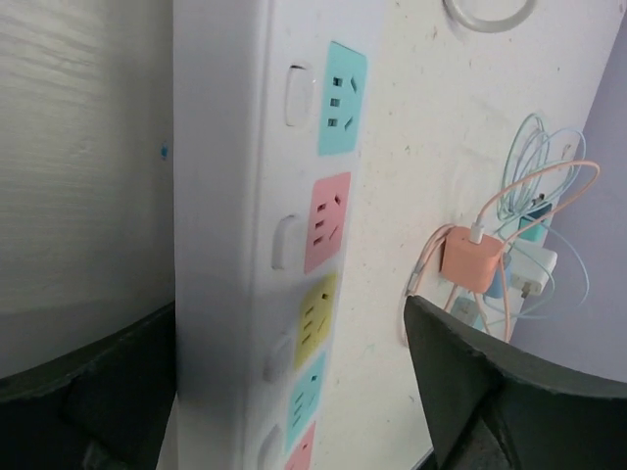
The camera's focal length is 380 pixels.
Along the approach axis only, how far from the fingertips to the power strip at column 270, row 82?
0.7 cm along the approach axis.
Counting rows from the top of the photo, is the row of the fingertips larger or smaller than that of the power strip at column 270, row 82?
The row number is larger for the fingertips.
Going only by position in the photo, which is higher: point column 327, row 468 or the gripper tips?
The gripper tips are higher in the photo.
